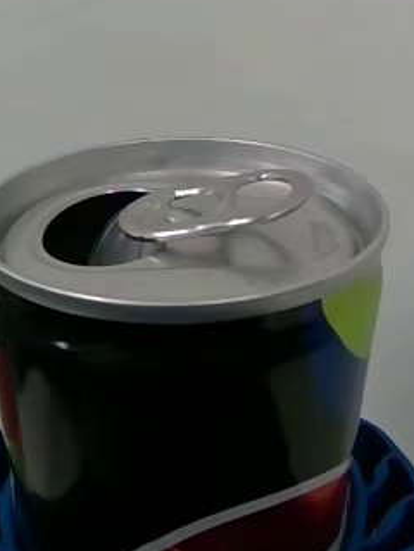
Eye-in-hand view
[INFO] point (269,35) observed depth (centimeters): 17.7
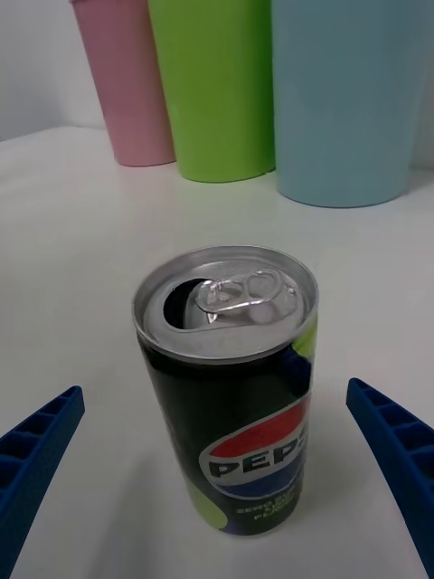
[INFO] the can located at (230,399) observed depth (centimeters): 8.7
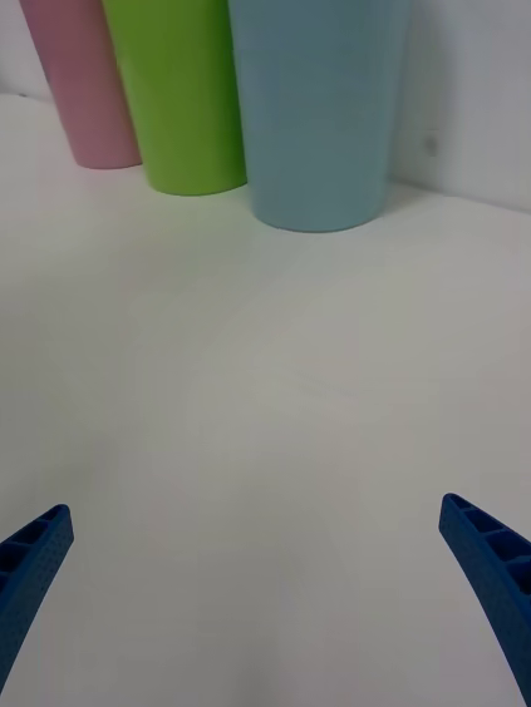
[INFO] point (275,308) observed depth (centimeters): 41.6
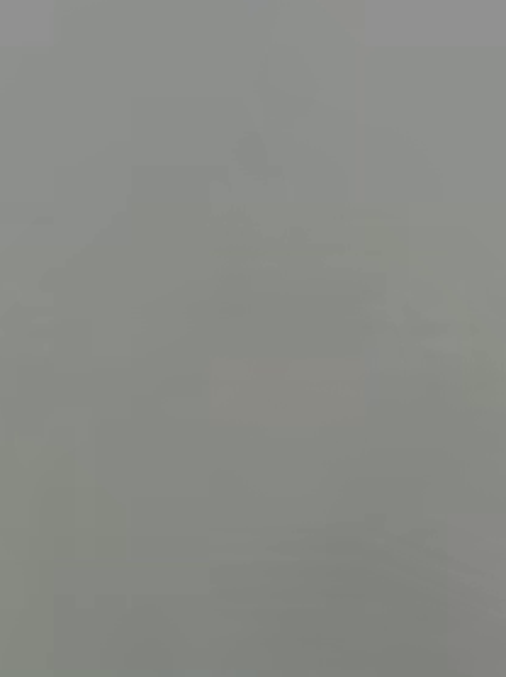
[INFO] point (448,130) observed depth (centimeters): 19.2
